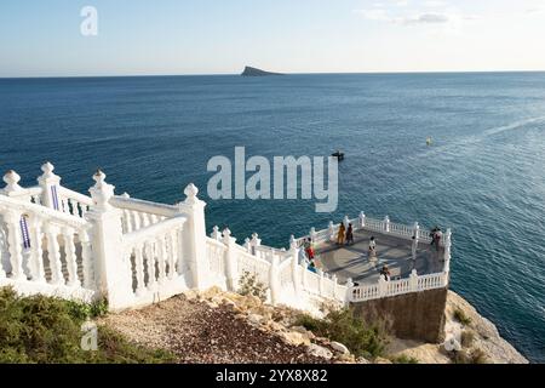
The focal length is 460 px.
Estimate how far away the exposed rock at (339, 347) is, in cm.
880.5
